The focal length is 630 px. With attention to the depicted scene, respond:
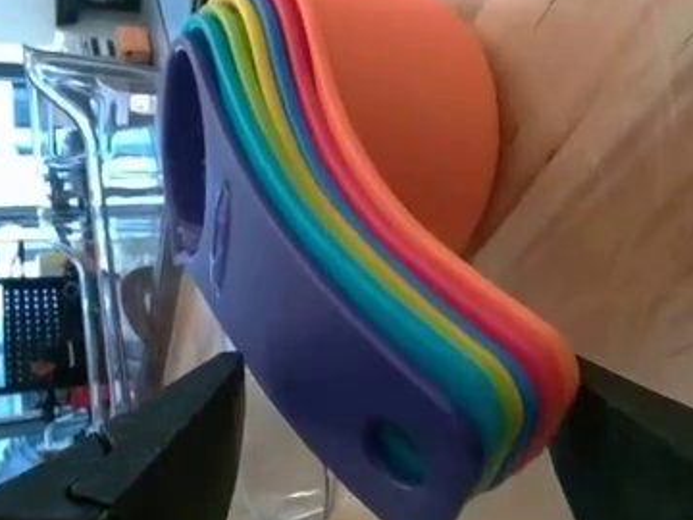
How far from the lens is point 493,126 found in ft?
0.45

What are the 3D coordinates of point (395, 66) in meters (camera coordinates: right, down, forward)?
(0.010, -0.038, 0.122)

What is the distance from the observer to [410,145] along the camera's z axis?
0.406 feet

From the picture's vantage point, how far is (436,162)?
0.421ft

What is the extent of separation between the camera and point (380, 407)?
8.5 centimetres

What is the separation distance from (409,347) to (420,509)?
0.02 metres

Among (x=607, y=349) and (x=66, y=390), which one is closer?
(x=607, y=349)

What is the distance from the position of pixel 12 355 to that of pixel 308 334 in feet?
7.97

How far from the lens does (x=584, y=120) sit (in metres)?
0.12

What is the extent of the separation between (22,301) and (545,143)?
8.265 ft

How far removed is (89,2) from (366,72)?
3.81 metres

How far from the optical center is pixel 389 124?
119mm

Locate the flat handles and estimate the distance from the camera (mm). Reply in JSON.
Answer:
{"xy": [424, 424], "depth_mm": 80}

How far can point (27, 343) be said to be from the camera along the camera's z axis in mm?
2237

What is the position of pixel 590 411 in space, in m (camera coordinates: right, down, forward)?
(0.034, 0.021, 0.087)

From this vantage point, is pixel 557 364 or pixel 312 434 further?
pixel 312 434

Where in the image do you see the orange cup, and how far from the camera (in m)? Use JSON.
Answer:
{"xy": [407, 95], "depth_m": 0.123}

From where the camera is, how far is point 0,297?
7.454 ft

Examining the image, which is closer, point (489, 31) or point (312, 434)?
point (312, 434)
